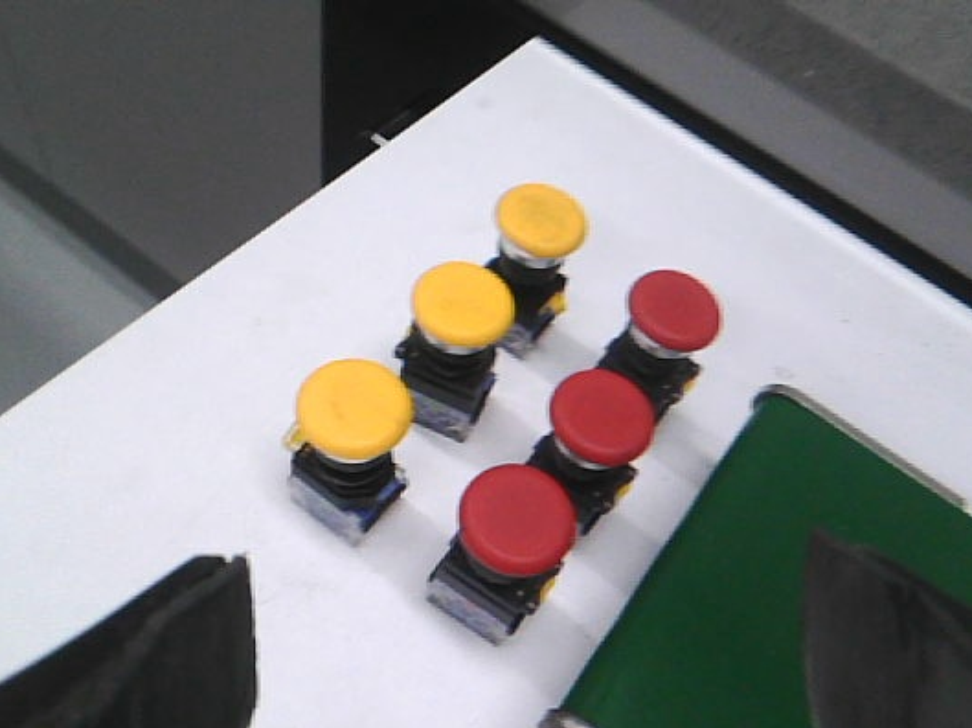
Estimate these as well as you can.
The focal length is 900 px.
* **the red button at (515, 510) est. width:** 3.7 centimeters
* **the yellow button at (539, 219) est. width:** 3.7 centimeters
* **dist the yellow button at (539, 219) to the red button at (515, 510):** 12.8 centimeters
* **more remote of the yellow button at (539, 219) and the red button at (515, 510):** the yellow button
